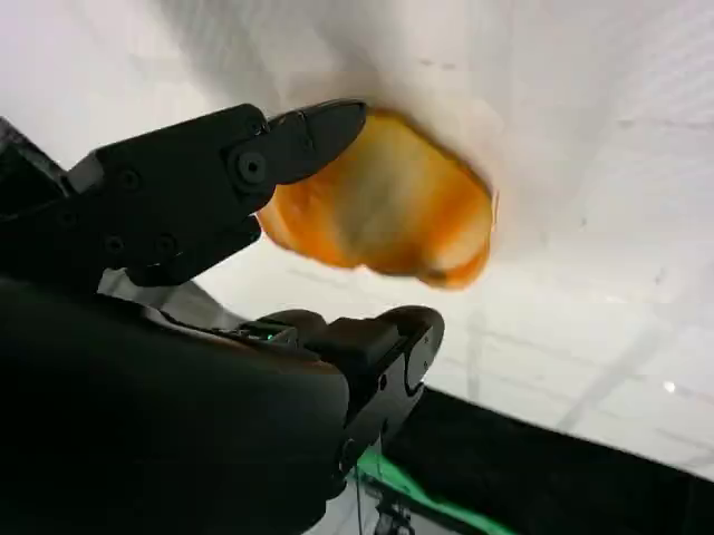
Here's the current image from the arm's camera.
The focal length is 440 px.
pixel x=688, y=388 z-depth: 231 millimetres.
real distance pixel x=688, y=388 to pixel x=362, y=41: 241 millimetres.
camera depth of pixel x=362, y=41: 133 millimetres.
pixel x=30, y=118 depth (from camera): 295 millimetres.
